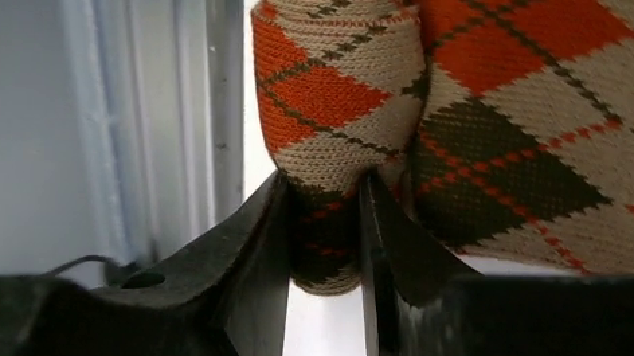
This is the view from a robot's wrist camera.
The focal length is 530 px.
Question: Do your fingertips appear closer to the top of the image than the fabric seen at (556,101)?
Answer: No.

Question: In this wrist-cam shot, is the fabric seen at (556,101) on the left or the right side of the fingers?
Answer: Right.

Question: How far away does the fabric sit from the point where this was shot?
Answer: 4.7 inches.

